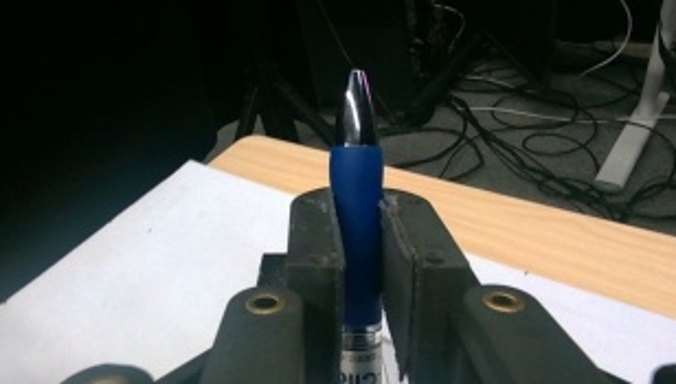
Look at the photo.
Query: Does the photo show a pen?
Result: yes
